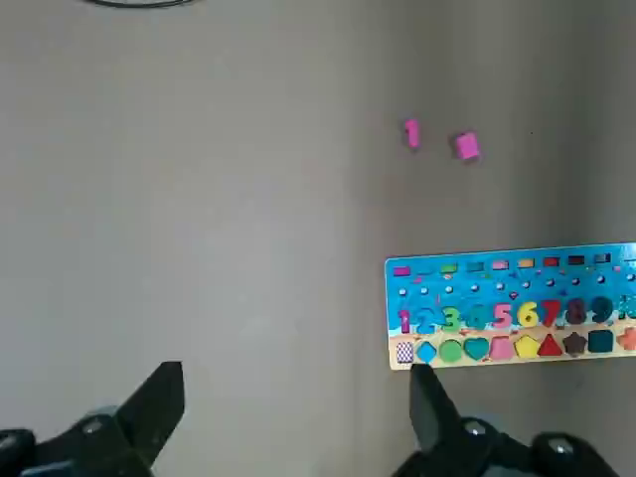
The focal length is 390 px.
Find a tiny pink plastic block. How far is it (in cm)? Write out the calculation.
Location: (467, 146)
Edge pixels: (465, 133), (469, 159)
Size in pixels = sqrt((469 - 465)^2 + (159 - 133)^2) = 26 px
True size ≈ 3.6 cm
Distance = focal length * true size / size in pixels = 390 * 3.6 / 26 = 54.0 cm
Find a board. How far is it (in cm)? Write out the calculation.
Location: (557, 303)
Edge pixels: (509, 251), (516, 362)
Size in pixels = sqrt((516 - 509)^2 + (362 - 251)^2) = 111 px
True size ≈ 17.7 cm
Distance = focal length * true size / size in pixels = 390 * 17.7 / 111 = 62.2 cm
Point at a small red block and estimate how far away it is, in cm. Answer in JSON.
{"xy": [549, 348], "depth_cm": 59.6}
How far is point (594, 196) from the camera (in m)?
0.562
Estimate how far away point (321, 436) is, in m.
0.631
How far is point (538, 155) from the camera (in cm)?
55.6
